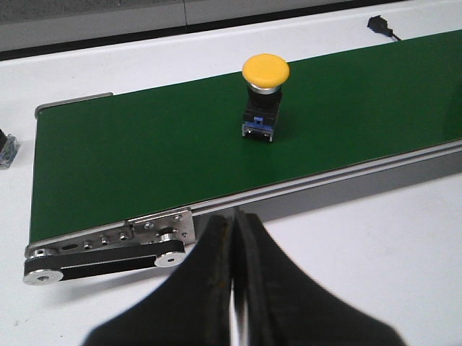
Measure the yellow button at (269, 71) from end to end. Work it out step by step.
Actual size ≈ 3.6 cm
Endpoints: (242, 71), (289, 71)
Apparent size = 289 − 242 = 47 px
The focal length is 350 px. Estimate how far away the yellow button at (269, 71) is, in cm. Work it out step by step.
Distance from the camera = focal length × actual size / apparent size = 350 × 3.6 / 47 = 26.8 cm
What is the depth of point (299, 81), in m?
0.39
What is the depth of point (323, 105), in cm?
36.5
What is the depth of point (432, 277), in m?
0.33
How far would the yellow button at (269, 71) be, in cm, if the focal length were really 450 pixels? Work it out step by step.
Distance from the camera = focal length × actual size / apparent size = 450 × 3.6 / 47 = 34.5 cm
